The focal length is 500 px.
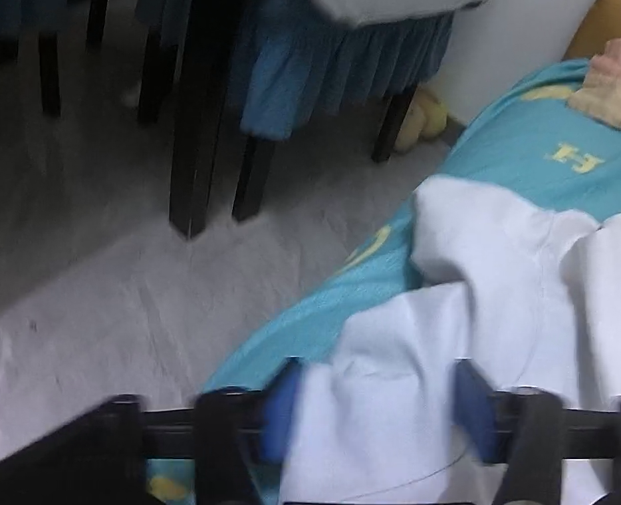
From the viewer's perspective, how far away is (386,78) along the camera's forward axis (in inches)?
30.33

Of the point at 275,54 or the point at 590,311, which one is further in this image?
the point at 275,54

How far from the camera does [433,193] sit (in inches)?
9.25

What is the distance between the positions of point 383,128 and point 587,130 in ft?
1.93

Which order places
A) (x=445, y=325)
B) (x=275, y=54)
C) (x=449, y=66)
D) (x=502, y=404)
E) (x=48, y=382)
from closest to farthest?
(x=502, y=404) < (x=445, y=325) < (x=48, y=382) < (x=275, y=54) < (x=449, y=66)

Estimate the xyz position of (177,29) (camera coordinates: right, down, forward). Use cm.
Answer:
(-23.3, -36.9, 75.7)

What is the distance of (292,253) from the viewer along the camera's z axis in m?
0.80

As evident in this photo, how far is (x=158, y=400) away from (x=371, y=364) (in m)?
0.48

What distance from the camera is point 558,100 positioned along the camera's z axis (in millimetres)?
452

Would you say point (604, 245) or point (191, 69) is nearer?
point (604, 245)

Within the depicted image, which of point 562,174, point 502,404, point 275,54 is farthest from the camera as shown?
point 275,54

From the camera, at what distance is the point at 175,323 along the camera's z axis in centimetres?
65.3

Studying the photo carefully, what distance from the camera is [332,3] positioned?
1.598 feet

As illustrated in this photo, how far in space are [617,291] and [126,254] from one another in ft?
2.15

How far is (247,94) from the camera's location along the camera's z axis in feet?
2.13

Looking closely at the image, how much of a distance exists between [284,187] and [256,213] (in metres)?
0.09

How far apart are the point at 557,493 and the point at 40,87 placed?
1130 millimetres

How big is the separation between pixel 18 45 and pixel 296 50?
0.86 meters

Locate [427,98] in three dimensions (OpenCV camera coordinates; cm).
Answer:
(25.1, -33.9, 103.6)

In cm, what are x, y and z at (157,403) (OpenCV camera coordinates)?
(-19.1, 18.2, 56.9)

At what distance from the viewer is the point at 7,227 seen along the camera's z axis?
0.67m

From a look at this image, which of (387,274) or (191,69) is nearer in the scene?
(387,274)

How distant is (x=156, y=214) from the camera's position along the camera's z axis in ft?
2.53
